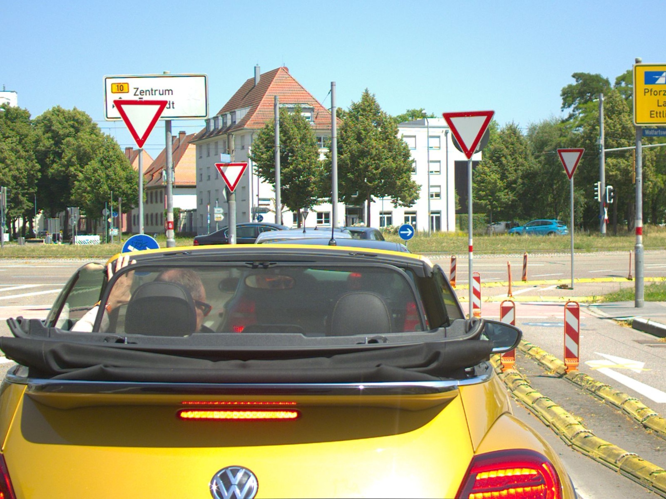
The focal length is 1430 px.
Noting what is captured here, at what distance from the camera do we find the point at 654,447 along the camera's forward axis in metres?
9.99

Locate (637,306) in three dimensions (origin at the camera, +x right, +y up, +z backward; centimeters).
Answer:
(560, -104, -2621)

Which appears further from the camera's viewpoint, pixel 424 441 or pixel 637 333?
pixel 637 333

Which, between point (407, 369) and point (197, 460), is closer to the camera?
point (197, 460)

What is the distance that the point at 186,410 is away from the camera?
11.8 feet

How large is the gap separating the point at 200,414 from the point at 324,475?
350 mm

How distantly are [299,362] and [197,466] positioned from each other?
1.67 ft

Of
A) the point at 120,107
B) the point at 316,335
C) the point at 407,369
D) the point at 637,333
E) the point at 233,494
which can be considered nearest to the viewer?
the point at 233,494

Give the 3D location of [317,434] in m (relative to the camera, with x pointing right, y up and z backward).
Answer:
(-0.04, -0.45, -3.47)

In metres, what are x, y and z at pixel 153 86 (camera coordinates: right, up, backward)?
(-3.19, 2.89, -25.43)

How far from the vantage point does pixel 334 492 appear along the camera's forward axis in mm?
3394

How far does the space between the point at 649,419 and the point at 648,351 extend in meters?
6.73

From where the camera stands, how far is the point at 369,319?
4.65 metres

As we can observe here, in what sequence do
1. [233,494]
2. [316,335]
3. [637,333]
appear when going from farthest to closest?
[637,333] > [316,335] > [233,494]

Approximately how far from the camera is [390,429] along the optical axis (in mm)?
3500

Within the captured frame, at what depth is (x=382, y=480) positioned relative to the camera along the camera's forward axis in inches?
134

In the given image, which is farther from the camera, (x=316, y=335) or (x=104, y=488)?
(x=316, y=335)

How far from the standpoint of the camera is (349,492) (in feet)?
11.1

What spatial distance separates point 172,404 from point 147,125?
18.0m

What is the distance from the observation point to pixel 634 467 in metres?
8.73

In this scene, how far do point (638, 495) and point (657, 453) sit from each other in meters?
1.67

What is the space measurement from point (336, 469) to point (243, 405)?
319 mm

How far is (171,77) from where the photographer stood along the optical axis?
83.6 ft
